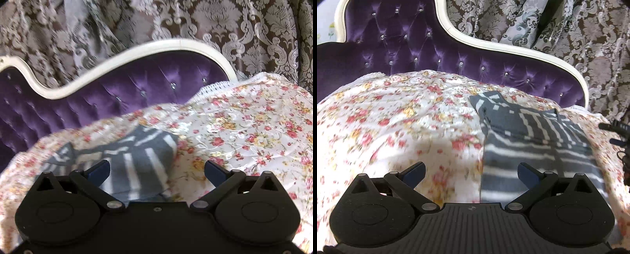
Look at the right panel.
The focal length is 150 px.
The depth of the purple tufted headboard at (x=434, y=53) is 50.7cm.
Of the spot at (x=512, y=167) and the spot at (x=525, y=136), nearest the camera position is the spot at (x=512, y=167).
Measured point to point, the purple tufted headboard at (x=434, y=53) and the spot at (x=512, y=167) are 51.1cm apart.
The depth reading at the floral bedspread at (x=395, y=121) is 24.6cm.
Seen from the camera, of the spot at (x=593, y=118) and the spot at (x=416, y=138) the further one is the spot at (x=593, y=118).
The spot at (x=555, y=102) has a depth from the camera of 53.9cm.
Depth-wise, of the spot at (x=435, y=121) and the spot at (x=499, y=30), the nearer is the spot at (x=435, y=121).
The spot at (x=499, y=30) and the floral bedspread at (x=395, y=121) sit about 52.8cm from each other.
